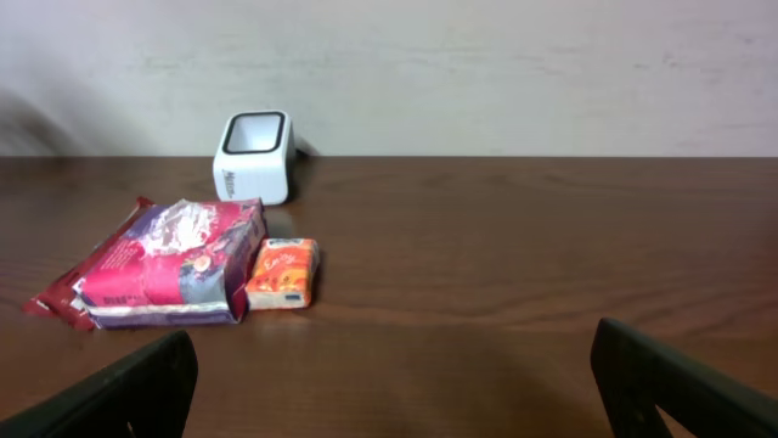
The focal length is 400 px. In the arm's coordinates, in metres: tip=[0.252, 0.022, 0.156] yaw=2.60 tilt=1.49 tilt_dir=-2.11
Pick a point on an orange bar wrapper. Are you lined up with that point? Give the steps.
Orange bar wrapper: pixel (287, 260)
Where the gripper would land if lowered vertically: below the image
Offset right in the image: about -0.092 m
Offset up in the image: about 0.214 m
Image right, in the arm's axes = (cos(yaw), sin(yaw)) = (cos(2.60), sin(2.60)) = (-0.857, 0.516)
Image up, in the arm's axes = (-sin(yaw), cos(yaw)) = (-0.516, -0.857)
Move = offset right * image right + offset up * image up = -0.092 * (-0.857, 0.516) + 0.214 * (-0.516, -0.857) = (-0.032, -0.231) m
Goal = tip + move = (0.252, 0.022) + (-0.032, -0.231) = (0.220, -0.209) m
Distance to move = sqrt((-0.032)^2 + (-0.231)^2) = 0.233 m
Lined up (within 0.02 m)? 0.233 >= 0.02, so no
